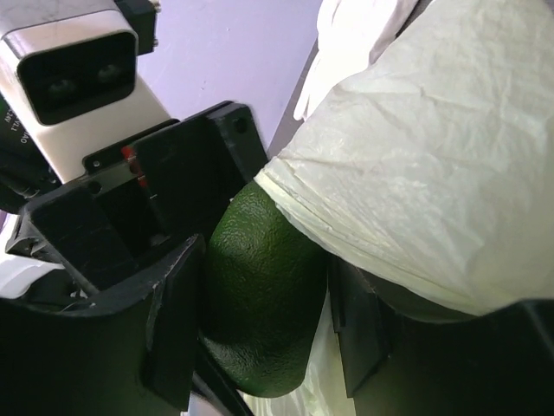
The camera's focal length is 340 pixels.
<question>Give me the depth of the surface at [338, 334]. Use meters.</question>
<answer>0.119 m</answer>
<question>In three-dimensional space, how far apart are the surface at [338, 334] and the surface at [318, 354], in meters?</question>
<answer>0.013 m</answer>
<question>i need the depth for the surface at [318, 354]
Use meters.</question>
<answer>0.124 m</answer>
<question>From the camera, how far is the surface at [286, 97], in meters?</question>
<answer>0.813 m</answer>
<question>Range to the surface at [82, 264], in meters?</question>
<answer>0.130 m</answer>
